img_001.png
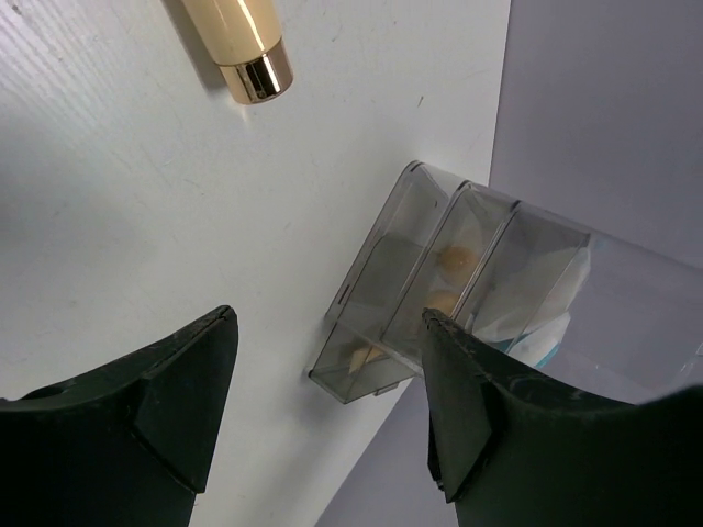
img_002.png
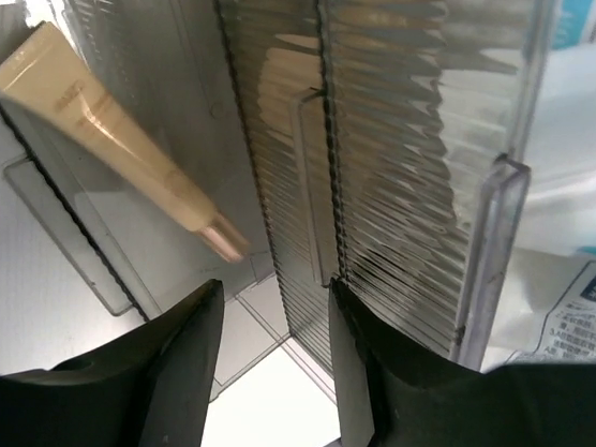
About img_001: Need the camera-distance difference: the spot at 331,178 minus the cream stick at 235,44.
Depth-wise, the spot at 331,178 exceeds the cream stick at 235,44 by 5.8 in.

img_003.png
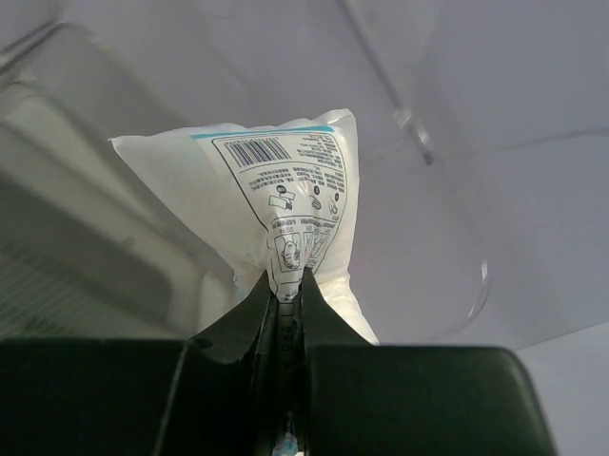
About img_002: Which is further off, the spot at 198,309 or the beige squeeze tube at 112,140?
When the spot at 198,309 and the beige squeeze tube at 112,140 are compared by camera distance, the farther is the beige squeeze tube at 112,140.

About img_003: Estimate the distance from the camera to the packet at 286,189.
The packet at 286,189 has a depth from the camera of 5.1 in.

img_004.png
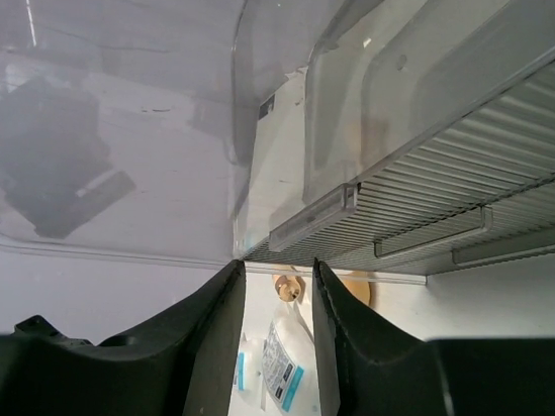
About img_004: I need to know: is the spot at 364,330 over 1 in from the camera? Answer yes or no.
yes

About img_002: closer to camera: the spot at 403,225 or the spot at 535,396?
In the depth comparison of the spot at 403,225 and the spot at 535,396, the closer one is the spot at 535,396.

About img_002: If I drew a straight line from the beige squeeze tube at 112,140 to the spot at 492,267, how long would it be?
In the real scene, the beige squeeze tube at 112,140 and the spot at 492,267 are separated by 5.3 in, point to point.

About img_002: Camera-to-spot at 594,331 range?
The image puts the spot at 594,331 at a depth of 4.3 in.

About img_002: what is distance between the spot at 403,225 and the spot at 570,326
The segment joining the spot at 403,225 and the spot at 570,326 has a length of 2.1 in.

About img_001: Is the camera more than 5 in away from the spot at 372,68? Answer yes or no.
yes

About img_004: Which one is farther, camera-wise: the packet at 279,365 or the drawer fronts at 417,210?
Of the packet at 279,365 and the drawer fronts at 417,210, the one with the larger depth is the packet.

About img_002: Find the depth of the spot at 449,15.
The image puts the spot at 449,15 at a depth of 2.9 in.

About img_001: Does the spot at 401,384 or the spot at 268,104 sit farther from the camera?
Out of the spot at 401,384 and the spot at 268,104, the one further from the camera is the spot at 401,384.

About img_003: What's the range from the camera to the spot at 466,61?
As far as I can tell, the spot at 466,61 is 13.9 in from the camera.

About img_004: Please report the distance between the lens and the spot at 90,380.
The camera is separated from the spot at 90,380 by 1.7 in.

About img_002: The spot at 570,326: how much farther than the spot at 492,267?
How much farther the spot at 570,326 is than the spot at 492,267 from the camera: 1.2 in.

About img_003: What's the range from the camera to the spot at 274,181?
Relative to the camera, the spot at 274,181 sits at a depth of 5.1 in.

